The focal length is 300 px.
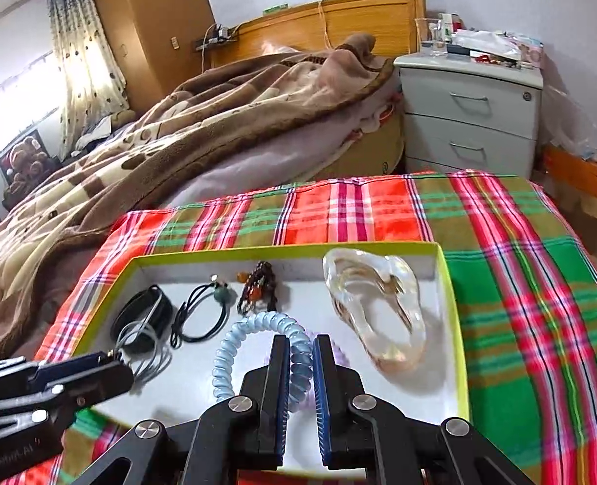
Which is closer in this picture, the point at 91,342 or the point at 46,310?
the point at 91,342

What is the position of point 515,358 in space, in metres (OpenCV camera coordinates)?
(0.139, 0.070, 0.144)

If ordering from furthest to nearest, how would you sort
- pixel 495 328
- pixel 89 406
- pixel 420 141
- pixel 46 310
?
pixel 420 141 → pixel 46 310 → pixel 495 328 → pixel 89 406

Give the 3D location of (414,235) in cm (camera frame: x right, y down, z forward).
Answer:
(10.1, -0.7, 24.9)

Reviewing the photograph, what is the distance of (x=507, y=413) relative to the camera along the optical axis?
0.396 feet

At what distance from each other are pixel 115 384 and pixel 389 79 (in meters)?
0.899

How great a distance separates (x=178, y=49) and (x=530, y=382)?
85.14 inches

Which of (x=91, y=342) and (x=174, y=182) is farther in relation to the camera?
(x=174, y=182)

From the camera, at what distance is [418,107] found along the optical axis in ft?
2.363

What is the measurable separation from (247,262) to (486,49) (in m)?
0.897

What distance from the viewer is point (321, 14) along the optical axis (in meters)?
1.078

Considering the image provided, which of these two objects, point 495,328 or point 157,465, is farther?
point 495,328

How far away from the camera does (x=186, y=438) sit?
0.063 meters

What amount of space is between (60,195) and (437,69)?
1.242 meters

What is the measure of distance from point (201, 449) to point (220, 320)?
6.62 inches

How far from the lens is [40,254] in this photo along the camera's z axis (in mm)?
502

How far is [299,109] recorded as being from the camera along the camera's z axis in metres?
0.616

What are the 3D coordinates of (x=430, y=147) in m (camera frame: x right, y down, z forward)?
(0.371, -0.277, 0.772)

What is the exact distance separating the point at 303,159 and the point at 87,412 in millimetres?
559

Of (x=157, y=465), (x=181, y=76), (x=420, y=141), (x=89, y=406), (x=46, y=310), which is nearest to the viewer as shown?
(x=157, y=465)

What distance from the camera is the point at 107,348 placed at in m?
0.217

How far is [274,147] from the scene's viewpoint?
567 millimetres

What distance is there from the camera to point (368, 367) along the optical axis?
16.9 centimetres
